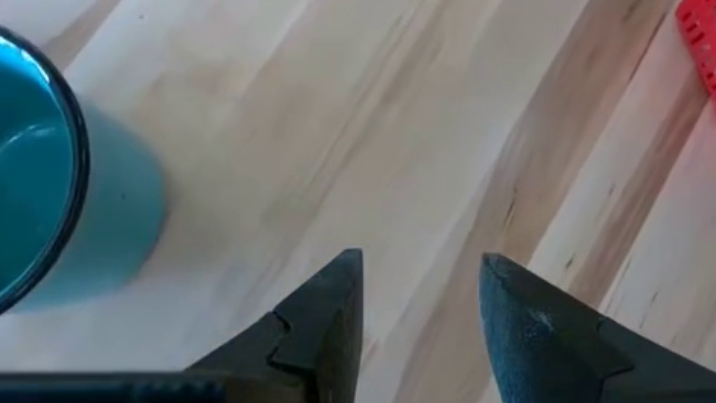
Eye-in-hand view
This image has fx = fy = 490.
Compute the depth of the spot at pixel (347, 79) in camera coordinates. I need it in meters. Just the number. 0.273
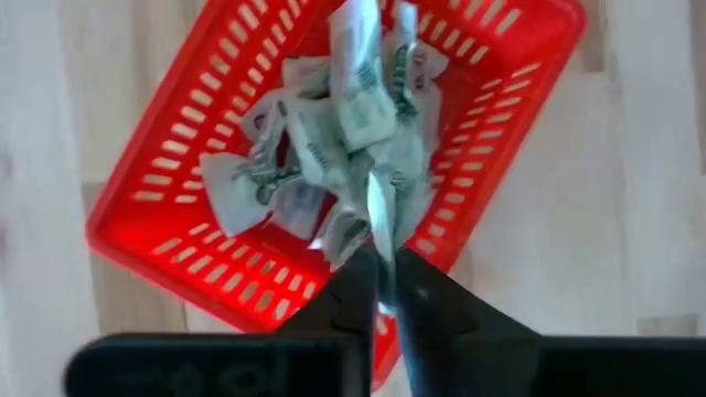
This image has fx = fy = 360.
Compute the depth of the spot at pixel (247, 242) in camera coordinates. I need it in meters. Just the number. 0.164
